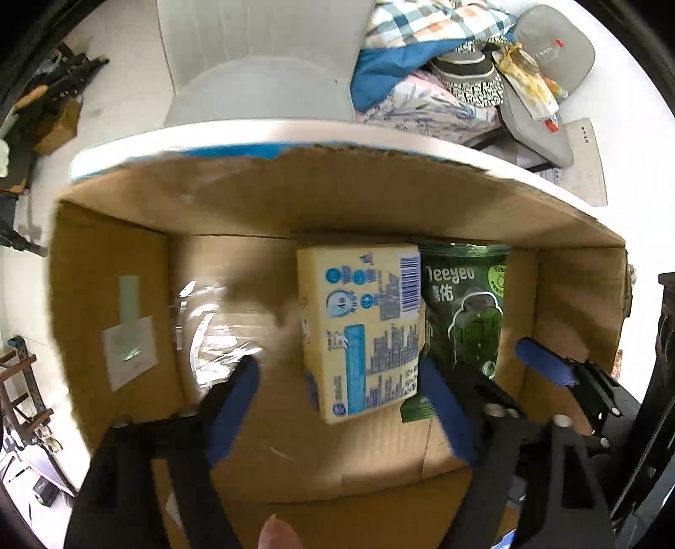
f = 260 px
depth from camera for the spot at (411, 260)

128 mm.

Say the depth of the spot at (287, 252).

150 mm.

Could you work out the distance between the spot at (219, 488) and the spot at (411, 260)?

240 mm.

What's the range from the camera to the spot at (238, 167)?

58 mm.

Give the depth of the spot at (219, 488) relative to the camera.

158 mm.

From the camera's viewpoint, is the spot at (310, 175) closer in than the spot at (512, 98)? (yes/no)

Yes.

